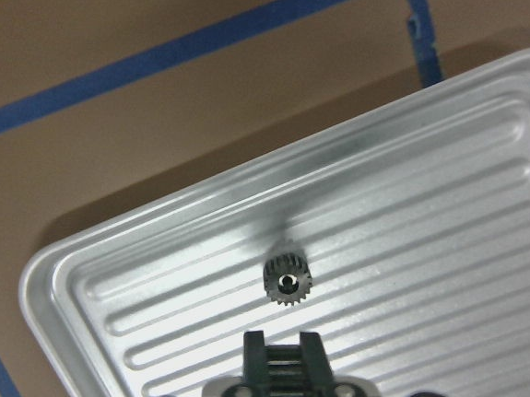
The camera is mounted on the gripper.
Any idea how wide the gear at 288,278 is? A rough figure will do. About 2 cm
